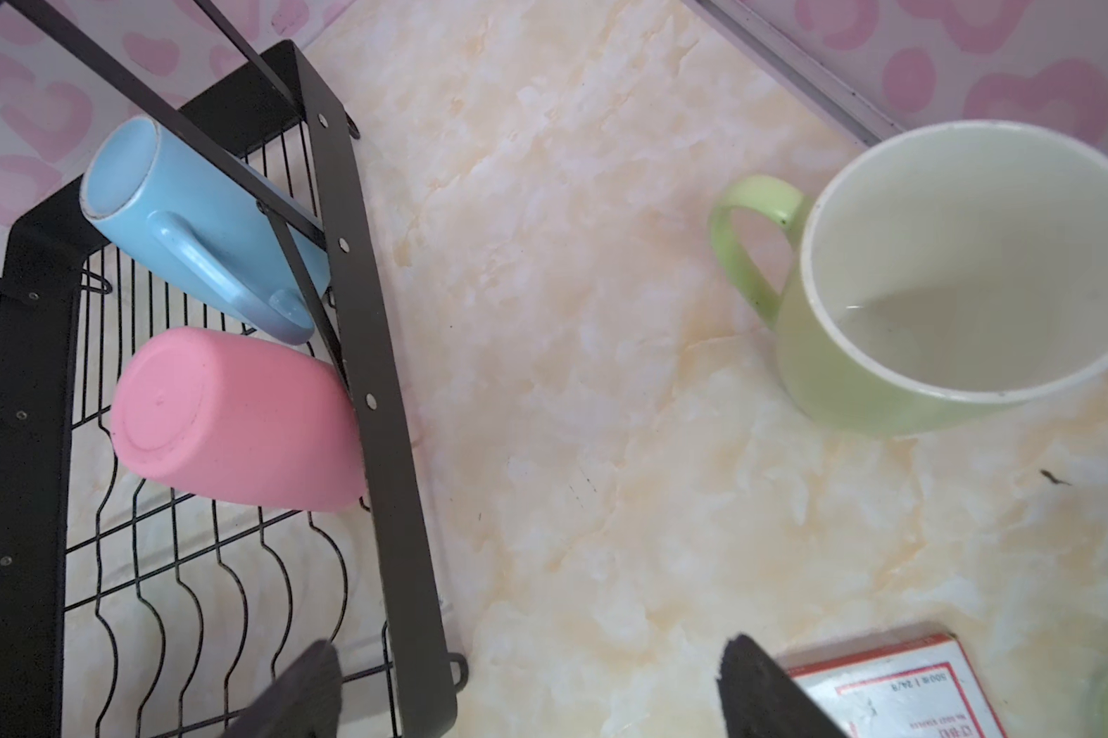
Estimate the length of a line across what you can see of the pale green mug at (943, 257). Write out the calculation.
Actual span ~ 8.3 cm
Edge pixels: (907, 132), (989, 415)
Apparent span = sqrt((989 - 907)**2 + (415 - 132)**2) = 295 px
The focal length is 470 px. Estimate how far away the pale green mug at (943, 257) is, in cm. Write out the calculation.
Depth = focal length * actual span / apparent span = 470 * 8.3 / 295 = 13.2 cm
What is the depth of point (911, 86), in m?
0.278
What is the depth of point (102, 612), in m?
0.320
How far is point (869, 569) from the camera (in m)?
0.210
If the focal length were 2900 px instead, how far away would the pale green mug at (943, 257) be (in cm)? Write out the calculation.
Depth = focal length * actual span / apparent span = 2900 * 8.3 / 295 = 81.6 cm
